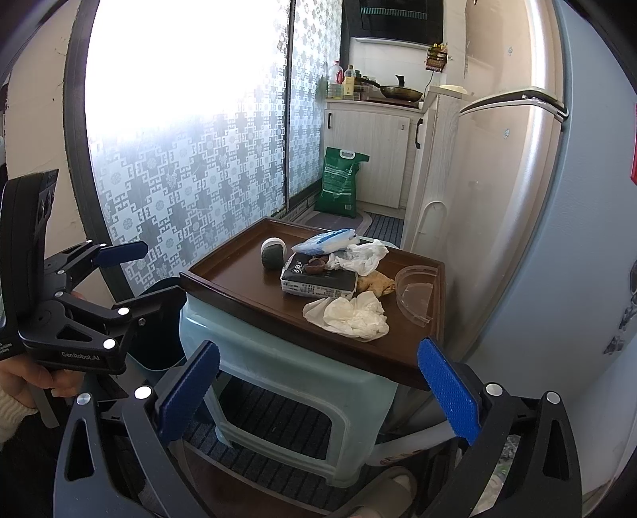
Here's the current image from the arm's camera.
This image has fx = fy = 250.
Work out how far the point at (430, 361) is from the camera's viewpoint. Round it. 10 centimeters.
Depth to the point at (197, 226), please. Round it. 70 centimeters.
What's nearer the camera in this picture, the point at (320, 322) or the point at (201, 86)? The point at (320, 322).
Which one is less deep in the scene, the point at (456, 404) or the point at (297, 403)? The point at (456, 404).
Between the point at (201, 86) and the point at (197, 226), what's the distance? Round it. 44 centimeters.
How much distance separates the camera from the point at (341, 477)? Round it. 33 centimeters.
